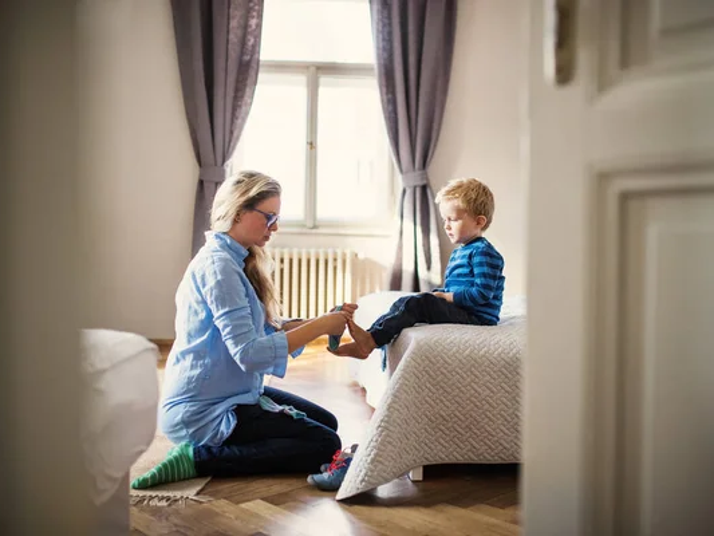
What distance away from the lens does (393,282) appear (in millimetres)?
5029

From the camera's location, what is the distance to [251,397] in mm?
2216

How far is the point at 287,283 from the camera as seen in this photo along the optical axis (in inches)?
198

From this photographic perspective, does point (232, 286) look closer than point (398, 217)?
Yes

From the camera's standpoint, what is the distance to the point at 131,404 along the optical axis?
49.4 inches

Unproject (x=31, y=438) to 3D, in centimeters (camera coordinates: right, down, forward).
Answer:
(-30, 16, 72)

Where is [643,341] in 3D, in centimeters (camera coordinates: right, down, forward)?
(32, 8, 87)

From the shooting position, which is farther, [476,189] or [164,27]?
[164,27]

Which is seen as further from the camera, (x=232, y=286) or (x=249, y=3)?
(x=249, y=3)

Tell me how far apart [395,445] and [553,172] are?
4.07 feet

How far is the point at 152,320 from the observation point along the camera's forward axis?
511 centimetres

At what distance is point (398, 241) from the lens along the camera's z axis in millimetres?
5044

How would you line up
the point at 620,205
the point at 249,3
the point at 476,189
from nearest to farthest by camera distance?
the point at 620,205 < the point at 476,189 < the point at 249,3

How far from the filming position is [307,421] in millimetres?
2252

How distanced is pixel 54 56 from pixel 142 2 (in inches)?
186

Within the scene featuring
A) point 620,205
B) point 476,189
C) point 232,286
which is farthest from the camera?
point 476,189

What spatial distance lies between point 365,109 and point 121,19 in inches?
65.6

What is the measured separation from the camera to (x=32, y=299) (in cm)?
71

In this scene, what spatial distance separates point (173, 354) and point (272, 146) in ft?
10.6

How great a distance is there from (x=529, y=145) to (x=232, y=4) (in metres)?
4.43

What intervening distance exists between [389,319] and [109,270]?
2951 millimetres

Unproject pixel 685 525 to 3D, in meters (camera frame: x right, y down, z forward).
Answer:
(0.36, 0.28, 0.85)

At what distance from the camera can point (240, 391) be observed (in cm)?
219
